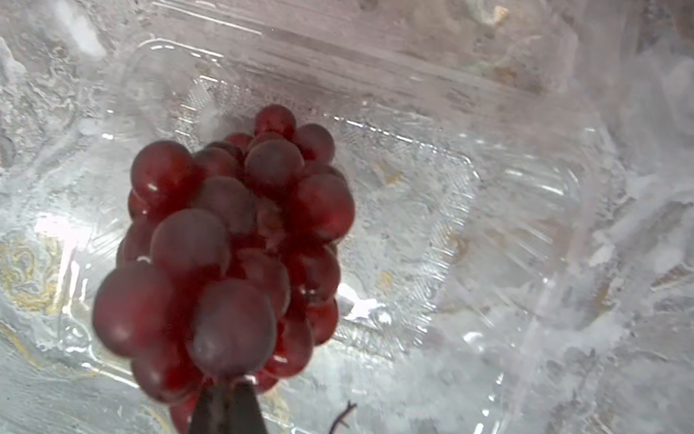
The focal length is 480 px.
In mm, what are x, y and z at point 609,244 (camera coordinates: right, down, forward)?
(108, 8, 250)

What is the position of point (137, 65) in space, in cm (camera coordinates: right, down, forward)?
(-9.8, -6.7, 20.5)

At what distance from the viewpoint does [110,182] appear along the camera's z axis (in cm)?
21.8

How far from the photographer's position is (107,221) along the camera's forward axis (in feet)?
0.732

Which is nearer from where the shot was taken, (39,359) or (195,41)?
(195,41)

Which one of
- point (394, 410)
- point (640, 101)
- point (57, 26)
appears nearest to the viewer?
point (57, 26)

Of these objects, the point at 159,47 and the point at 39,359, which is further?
the point at 39,359

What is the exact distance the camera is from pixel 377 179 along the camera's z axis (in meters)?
0.232

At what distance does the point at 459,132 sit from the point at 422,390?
116mm

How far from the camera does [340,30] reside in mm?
213

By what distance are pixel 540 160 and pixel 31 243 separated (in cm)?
24.5

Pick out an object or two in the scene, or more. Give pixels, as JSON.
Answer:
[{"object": "open clear plastic clamshell container", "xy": [437, 195]}]

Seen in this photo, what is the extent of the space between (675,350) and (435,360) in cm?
9.9

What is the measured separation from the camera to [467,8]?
0.217 meters

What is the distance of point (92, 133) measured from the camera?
0.211 meters

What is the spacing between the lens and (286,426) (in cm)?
26.0

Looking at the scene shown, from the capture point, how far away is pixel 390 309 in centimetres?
24.9

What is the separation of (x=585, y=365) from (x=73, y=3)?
283mm
